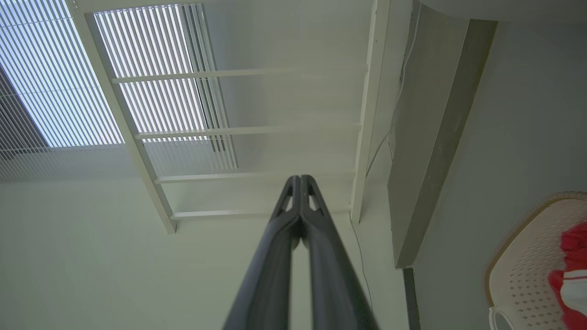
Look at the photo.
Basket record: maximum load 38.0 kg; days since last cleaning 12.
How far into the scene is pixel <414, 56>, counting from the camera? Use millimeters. 737 mm
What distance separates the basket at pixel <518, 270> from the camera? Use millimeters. 372 mm
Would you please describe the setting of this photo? It is an indoor room with pale walls and a window covered by blinds.
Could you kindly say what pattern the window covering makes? Narrow parallel stripes
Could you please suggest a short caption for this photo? Gripper view of a room, turned sideways
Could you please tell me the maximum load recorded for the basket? The maximum load recorded for the basket is 38.0 kg.
